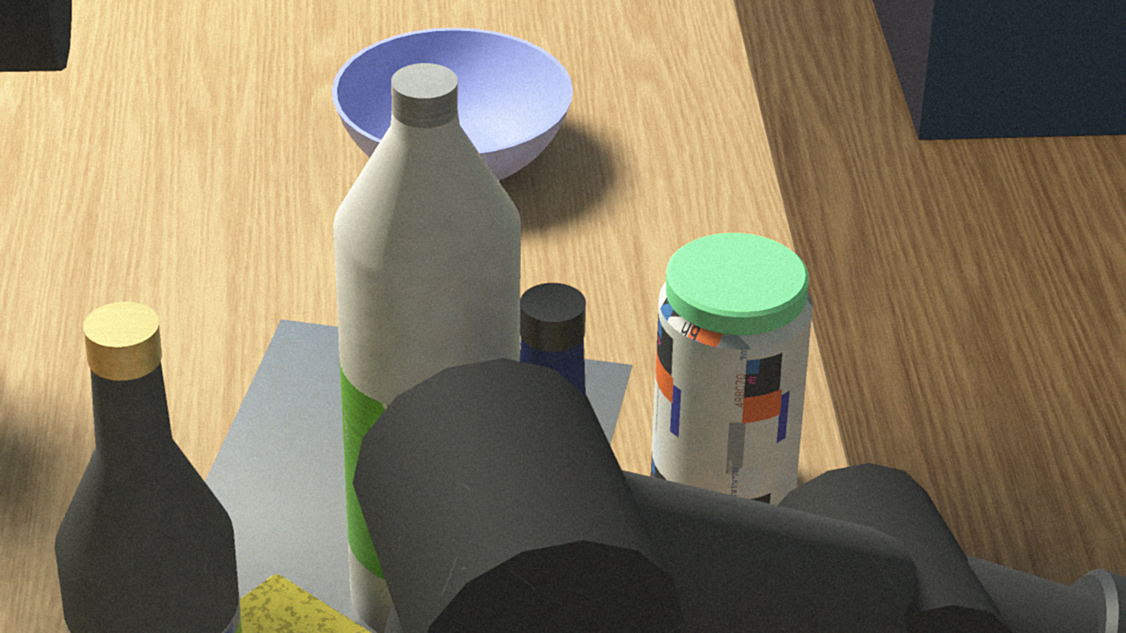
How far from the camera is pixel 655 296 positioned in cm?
156.9

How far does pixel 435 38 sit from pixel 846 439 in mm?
1346

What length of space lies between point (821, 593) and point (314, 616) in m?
0.549

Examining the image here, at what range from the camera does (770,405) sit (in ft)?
4.402

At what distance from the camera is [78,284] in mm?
1570

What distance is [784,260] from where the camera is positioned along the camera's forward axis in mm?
1342

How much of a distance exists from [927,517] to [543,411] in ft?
0.864

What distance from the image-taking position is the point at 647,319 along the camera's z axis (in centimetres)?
155.1

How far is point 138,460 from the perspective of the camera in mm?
1062

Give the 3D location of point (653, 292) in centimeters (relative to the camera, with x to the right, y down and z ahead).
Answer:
(5.5, -1.5, 157.3)

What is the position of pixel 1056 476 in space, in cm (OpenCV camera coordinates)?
(55.4, 18.0, 290.9)

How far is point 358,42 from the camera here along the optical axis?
1803mm

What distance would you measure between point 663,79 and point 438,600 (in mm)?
1157

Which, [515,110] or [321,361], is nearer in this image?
[321,361]

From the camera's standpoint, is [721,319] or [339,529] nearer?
[721,319]

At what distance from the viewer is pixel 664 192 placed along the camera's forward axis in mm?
1659

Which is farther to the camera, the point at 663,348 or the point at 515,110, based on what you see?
the point at 515,110
